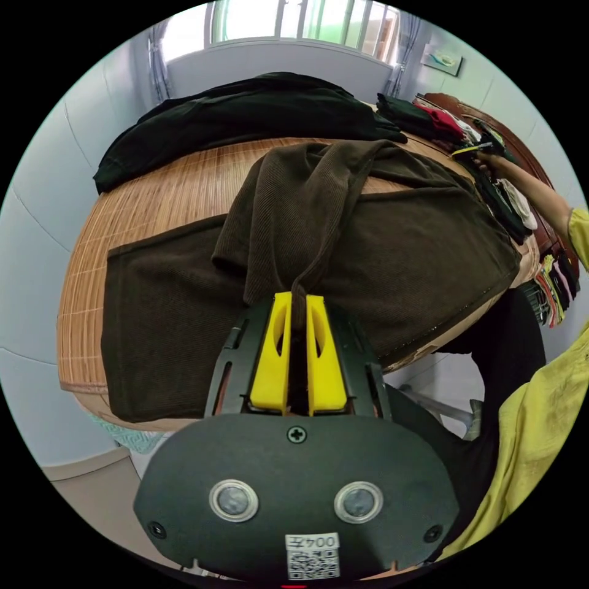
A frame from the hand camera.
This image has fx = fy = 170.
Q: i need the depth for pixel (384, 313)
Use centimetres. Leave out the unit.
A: 22.8
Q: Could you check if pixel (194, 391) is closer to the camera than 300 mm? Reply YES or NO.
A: YES
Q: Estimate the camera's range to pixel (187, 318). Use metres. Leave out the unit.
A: 0.197
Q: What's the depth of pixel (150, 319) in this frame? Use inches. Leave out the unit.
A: 7.4
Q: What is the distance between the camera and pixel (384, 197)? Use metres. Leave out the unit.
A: 0.304
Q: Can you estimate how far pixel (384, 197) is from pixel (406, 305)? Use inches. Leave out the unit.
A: 9.3
